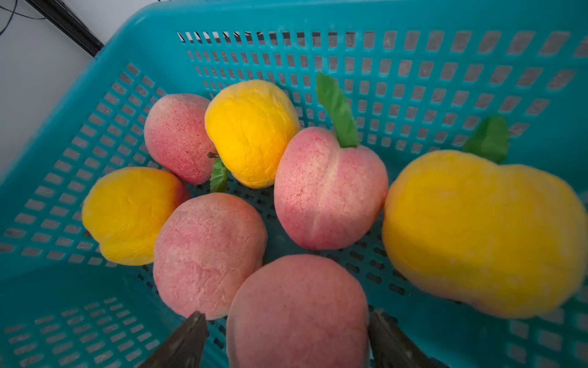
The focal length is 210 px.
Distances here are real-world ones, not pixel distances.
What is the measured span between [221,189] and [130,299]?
137 mm

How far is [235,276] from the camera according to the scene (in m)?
0.124

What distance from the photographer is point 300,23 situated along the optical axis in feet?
0.400

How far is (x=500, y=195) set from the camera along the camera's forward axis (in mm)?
84

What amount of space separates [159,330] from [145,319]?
0.017 meters

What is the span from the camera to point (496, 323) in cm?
11.6

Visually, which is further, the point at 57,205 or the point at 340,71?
the point at 57,205

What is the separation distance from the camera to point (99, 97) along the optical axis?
0.170 metres

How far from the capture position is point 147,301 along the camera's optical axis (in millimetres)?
193

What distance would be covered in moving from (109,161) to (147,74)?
3.24 inches

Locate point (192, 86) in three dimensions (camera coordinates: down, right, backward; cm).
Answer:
(-9.1, -9.7, -20.9)

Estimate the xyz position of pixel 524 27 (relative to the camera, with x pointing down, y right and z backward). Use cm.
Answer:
(-6.0, 9.8, -8.5)

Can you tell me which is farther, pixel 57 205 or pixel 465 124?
pixel 57 205

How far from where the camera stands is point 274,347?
8.1 centimetres

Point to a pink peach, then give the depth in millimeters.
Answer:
(297,305), 88 millimeters

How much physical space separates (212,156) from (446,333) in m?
0.196

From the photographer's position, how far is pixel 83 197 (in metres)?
0.175

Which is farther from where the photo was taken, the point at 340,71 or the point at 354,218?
the point at 340,71
